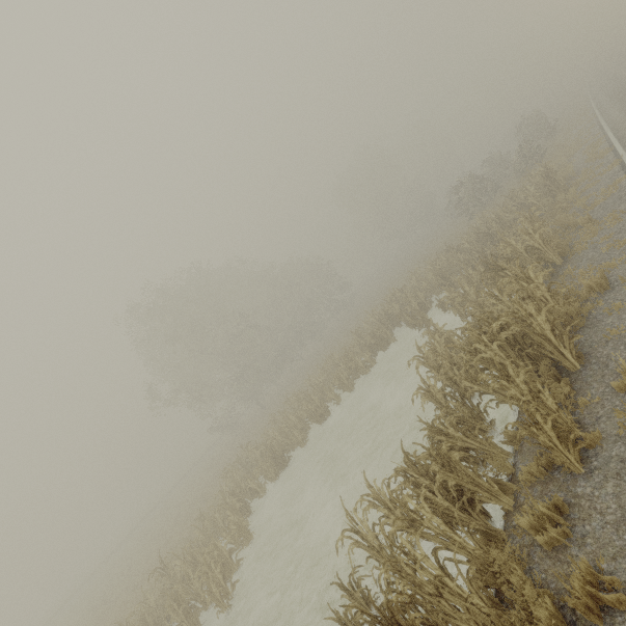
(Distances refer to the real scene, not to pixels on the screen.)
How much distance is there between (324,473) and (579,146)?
25.1 metres

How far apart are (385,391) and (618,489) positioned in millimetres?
11720

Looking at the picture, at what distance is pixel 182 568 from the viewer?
12458 millimetres

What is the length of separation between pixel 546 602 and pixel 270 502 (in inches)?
550

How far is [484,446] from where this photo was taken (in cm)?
669

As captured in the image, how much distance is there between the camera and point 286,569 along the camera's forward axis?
10.7 meters

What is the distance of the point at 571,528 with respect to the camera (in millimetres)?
4503

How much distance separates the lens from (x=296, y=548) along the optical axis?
36.7 ft

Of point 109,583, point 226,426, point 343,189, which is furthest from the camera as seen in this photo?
point 343,189

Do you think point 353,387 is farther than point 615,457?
Yes

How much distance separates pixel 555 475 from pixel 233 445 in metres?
30.9

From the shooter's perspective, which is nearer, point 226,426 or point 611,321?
point 611,321

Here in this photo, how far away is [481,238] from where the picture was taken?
59.7 feet

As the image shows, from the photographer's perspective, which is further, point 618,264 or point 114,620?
point 114,620

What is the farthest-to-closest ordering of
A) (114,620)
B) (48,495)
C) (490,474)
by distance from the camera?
1. (48,495)
2. (114,620)
3. (490,474)
